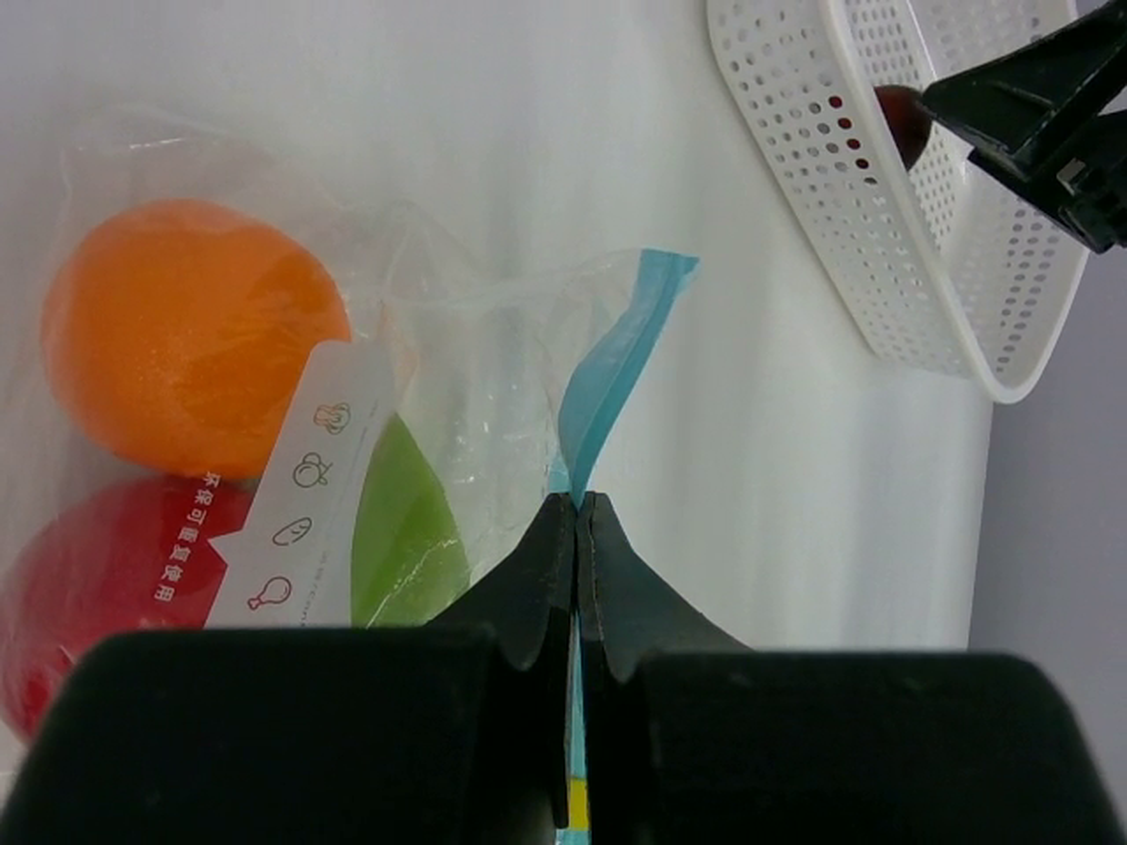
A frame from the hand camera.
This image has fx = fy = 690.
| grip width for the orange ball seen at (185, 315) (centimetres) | 6.7 |
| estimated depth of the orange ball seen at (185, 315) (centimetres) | 17.7 |
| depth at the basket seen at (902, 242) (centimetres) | 35.4 |
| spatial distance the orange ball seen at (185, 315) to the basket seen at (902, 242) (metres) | 0.331 |
